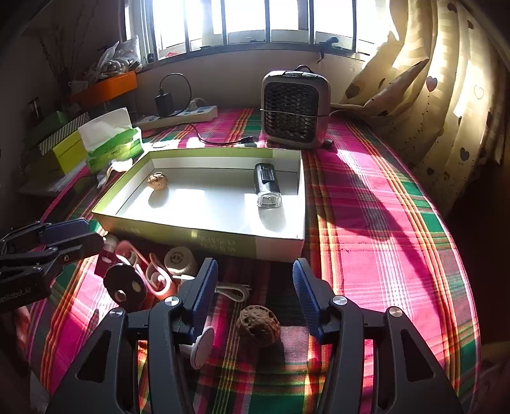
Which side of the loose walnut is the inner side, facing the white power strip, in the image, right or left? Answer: left
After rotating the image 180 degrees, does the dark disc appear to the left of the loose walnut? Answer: no
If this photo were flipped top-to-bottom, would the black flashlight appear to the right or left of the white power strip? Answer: right
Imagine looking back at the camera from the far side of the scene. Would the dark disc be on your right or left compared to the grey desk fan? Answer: right
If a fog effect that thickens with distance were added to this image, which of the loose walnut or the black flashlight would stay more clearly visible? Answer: the loose walnut
